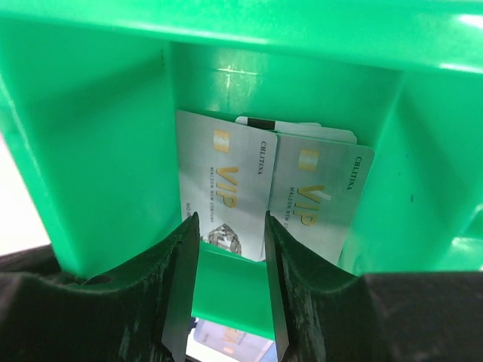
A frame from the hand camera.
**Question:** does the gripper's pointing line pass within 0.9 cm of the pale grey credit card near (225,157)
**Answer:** No

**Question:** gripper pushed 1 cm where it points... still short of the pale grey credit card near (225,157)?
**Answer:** Yes

